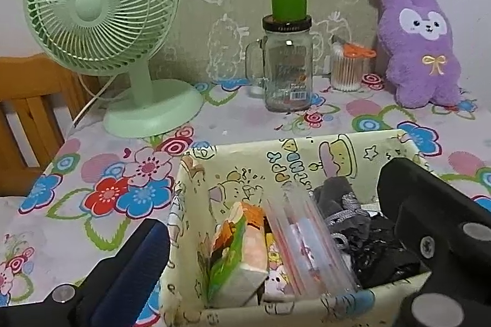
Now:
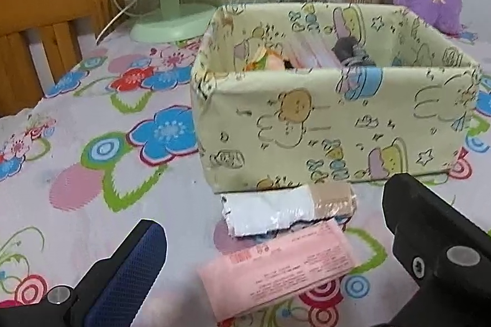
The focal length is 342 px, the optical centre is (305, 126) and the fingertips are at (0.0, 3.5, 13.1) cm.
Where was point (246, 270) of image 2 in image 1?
out of view
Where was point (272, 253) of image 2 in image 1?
out of view
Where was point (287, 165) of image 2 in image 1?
out of view
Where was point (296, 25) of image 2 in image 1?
[277, 166]
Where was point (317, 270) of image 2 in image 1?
out of view
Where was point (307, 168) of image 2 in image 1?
out of view
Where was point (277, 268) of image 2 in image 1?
out of view
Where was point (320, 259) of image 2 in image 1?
out of view
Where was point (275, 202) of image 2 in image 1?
out of view
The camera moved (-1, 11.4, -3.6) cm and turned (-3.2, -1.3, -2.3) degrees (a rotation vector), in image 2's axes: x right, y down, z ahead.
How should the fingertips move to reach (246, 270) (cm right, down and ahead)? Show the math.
In image 1: out of view, so can't triangulate
Depth ≈ 18.3 cm
Right of the camera ≈ -3.4 cm
Down from the camera ≈ 8.3 cm
From the fingertips = (right, down, depth) − fingertips = (-3.4, 8.3, 18.3) − (0.0, 3.5, 13.1) = (-3.4, 4.8, 5.2) cm
Is that point where the fingertips would close? no
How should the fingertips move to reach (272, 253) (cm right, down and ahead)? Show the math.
In image 1: out of view, so can't triangulate
Depth ≈ 19.1 cm
Right of the camera ≈ -1.9 cm
Down from the camera ≈ 7.5 cm
From the fingertips = (right, down, depth) − fingertips = (-1.9, 7.5, 19.1) − (0.0, 3.5, 13.1) = (-1.9, 4.0, 6.0) cm
Is that point where the fingertips would close? no
